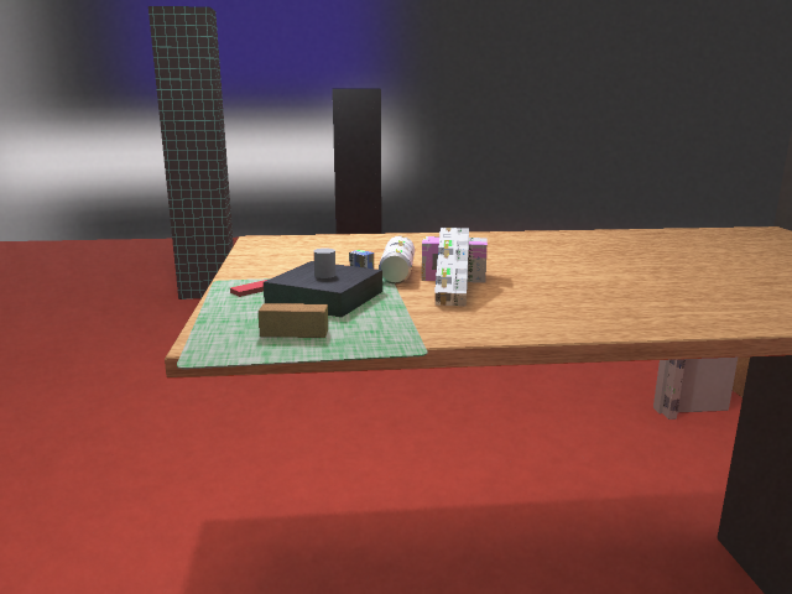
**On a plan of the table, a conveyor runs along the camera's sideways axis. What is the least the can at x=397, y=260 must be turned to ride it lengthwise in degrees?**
86

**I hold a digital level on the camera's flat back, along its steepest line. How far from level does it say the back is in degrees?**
72

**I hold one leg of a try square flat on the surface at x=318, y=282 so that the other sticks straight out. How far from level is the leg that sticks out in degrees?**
87

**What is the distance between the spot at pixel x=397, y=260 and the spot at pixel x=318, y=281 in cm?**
15.6

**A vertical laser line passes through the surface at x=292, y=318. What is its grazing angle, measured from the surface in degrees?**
1

